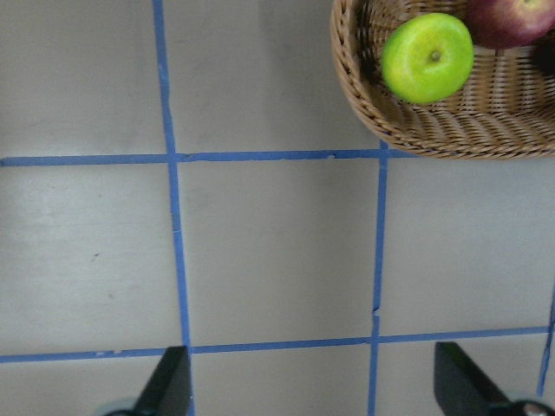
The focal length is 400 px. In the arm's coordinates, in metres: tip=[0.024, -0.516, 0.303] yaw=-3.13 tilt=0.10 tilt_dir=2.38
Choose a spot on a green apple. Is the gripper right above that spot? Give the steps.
Green apple: at (428, 54)
Where the gripper would land: (270, 211)
Error right in the picture: about 0.139 m
Error up in the picture: about 0.151 m
Picture right, in the arm's axes = (cos(yaw), sin(yaw)) = (cos(-3.13), sin(-3.13)) = (-1.000, -0.012)
Picture up, in the arm's axes = (-sin(yaw), cos(yaw)) = (0.012, -1.000)
Move = error right * picture right + error up * picture up = 0.139 * (-1.000, -0.012) + 0.151 * (0.012, -1.000) = (-0.137, -0.153) m
Goal = tip + move = (0.024, -0.516) + (-0.137, -0.153) = (-0.113, -0.669) m
Distance to move = sqrt((-0.137)^2 + (-0.153)^2) = 0.205 m
Lined up (within 0.02 m)? 0.205 >= 0.02, so no
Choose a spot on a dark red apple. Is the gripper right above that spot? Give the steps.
Dark red apple: at (499, 23)
Where the gripper would land: (270, 211)
Error right in the picture: about 0.211 m
Error up in the picture: about 0.180 m
Picture right, in the arm's axes = (cos(yaw), sin(yaw)) = (cos(-3.13), sin(-3.13)) = (-1.000, -0.012)
Picture up, in the arm's axes = (-sin(yaw), cos(yaw)) = (0.012, -1.000)
Move = error right * picture right + error up * picture up = 0.211 * (-1.000, -0.012) + 0.180 * (0.012, -1.000) = (-0.209, -0.183) m
Goal = tip + move = (0.024, -0.516) + (-0.209, -0.183) = (-0.185, -0.699) m
Distance to move = sqrt((-0.209)^2 + (-0.183)^2) = 0.278 m
Lined up (within 0.02 m)? 0.278 >= 0.02, so no
